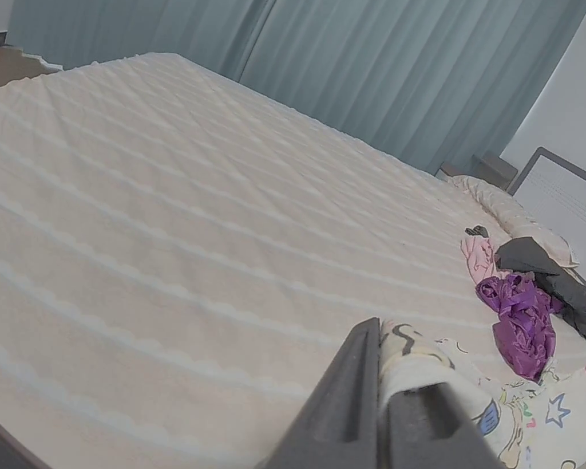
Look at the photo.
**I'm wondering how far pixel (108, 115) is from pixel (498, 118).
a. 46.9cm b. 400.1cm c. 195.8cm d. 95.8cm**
c

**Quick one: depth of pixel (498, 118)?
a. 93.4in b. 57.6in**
b

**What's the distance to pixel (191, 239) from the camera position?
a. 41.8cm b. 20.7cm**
a

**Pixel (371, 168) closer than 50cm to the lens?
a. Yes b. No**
b

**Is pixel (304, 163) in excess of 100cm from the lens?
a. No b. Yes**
a

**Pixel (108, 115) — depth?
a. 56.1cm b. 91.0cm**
a

